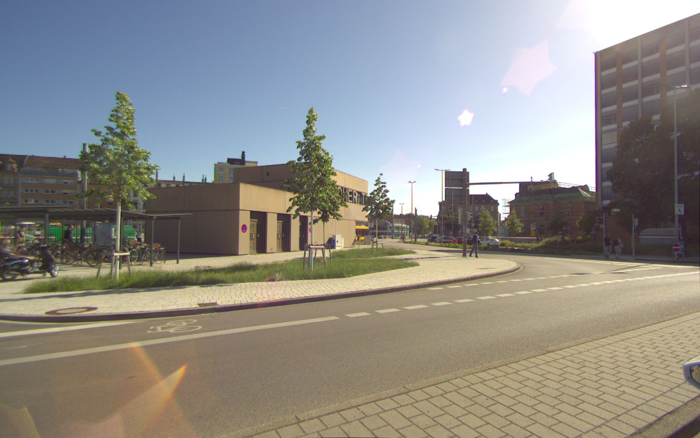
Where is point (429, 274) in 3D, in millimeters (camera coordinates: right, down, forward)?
(2523, 1671, 11829)

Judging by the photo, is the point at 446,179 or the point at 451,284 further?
the point at 446,179

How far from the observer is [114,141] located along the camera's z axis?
11.4 m

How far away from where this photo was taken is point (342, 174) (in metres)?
37.1

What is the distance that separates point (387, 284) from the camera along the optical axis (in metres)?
9.56

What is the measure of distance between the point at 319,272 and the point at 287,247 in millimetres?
16756

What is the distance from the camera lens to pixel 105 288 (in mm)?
9551

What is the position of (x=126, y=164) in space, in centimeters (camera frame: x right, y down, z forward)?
(-707, -171, 1124)

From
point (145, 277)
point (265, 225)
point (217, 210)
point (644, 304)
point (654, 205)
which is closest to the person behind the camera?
point (644, 304)

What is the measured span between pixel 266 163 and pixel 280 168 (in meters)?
1.70

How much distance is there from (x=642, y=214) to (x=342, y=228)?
3873 cm

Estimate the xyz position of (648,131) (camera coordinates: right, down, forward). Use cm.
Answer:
(3490, -1023, 4244)

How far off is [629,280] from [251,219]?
20212mm

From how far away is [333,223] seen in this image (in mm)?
35545

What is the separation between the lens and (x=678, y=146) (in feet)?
133

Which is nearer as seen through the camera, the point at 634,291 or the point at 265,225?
the point at 634,291

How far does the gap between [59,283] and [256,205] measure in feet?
49.6

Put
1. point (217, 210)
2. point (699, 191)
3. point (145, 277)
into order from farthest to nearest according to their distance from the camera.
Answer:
point (699, 191) > point (217, 210) > point (145, 277)

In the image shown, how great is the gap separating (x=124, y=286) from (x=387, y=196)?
1872 cm

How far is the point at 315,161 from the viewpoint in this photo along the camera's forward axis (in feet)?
45.6

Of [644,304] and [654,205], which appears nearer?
[644,304]

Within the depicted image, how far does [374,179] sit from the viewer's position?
2644 cm

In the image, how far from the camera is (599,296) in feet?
26.7
